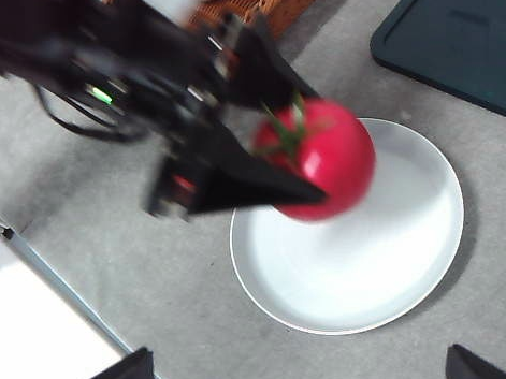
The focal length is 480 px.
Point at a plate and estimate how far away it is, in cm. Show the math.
Location: (345, 274)
Edges: (259, 306), (450, 167)
Size in pixels = √((450 − 259)² + (306 − 167)²) = 236 px
Physical size ≈ 18.0 cm
Distance = focal length × physical size ÷ size in pixels = 480 × 18.0 ÷ 236 = 36.6 cm
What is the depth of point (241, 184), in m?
0.261
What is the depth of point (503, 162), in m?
0.372
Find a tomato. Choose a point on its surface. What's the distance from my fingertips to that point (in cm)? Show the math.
Where the fingertips would meet: pixel (303, 361), depth ≈ 12.3 cm
Tomato: pixel (316, 140), depth ≈ 28.6 cm
Ahead = object depth − fingertip depth = 28.6 − 12.3 = 16.3 cm
Right of the fingertips ≈ 0.9 cm
Down from the fingertips ≈ -9.2 cm
Total distance = √(ahead² + right² + down²) = √(16.3² + 0.9² + (-9.2)²) = 18.7 cm
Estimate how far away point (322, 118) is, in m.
0.290
